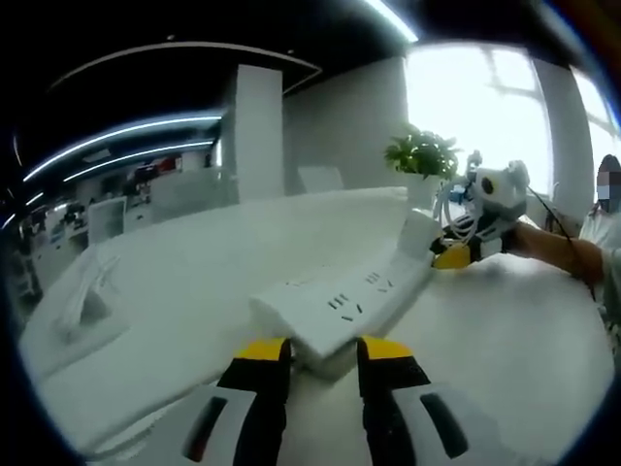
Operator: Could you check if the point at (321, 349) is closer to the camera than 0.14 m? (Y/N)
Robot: Y
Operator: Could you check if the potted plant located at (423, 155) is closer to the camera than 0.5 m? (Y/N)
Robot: N
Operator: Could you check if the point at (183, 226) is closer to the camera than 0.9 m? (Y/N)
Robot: Y
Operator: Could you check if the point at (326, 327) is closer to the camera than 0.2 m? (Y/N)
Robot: Y
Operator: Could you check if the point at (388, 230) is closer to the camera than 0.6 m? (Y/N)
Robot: Y
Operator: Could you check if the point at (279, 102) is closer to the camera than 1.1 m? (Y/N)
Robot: N
